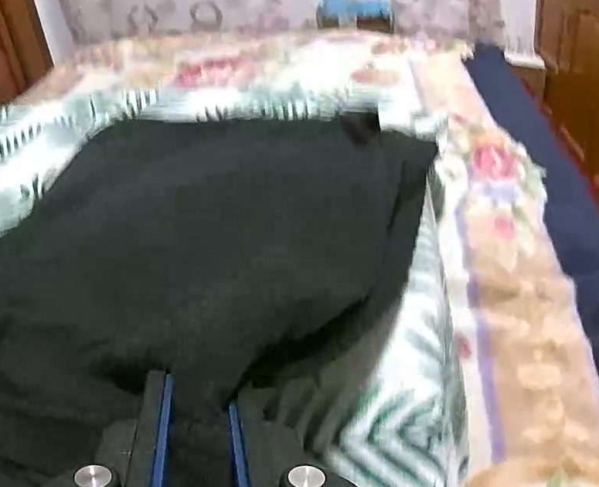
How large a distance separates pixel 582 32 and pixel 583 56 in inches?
3.53

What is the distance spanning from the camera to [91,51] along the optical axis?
1.62m

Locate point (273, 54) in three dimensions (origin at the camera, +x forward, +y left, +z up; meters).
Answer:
(1.485, 0.062, 0.602)

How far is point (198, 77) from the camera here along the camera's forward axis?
1365 mm

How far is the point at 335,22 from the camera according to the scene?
6.422ft

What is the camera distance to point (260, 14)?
2.13 m

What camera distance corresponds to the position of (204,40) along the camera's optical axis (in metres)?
1.62

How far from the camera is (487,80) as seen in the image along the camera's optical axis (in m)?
1.30

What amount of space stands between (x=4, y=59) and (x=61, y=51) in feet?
3.35

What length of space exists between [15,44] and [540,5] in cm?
219.4

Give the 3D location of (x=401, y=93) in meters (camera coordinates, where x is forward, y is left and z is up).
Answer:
(1.248, -0.283, 0.394)

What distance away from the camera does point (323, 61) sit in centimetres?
143.2

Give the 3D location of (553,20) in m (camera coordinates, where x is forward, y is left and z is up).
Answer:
(1.755, -1.154, 0.951)

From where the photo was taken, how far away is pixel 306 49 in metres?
1.52

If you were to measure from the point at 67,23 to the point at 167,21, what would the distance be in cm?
56.2

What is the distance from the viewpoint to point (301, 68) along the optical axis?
1392mm
